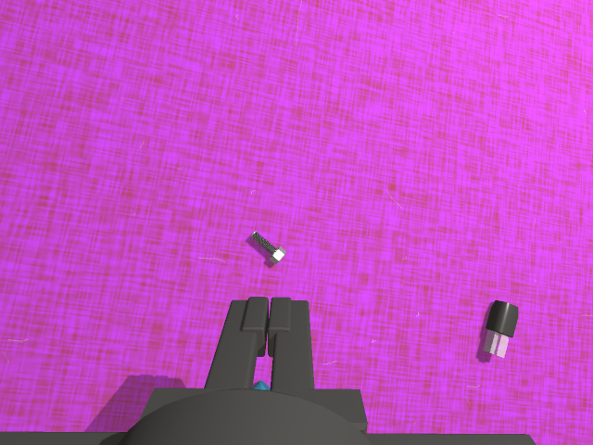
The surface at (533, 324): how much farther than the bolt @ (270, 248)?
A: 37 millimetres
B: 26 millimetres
A
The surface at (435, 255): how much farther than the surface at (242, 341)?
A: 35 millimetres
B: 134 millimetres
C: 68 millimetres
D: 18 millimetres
B
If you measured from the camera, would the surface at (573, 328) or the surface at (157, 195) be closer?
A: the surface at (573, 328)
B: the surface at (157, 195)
B
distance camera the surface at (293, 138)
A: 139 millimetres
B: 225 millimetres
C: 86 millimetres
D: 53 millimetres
B
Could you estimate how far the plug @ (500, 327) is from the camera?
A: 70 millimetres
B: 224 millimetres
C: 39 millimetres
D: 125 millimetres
B
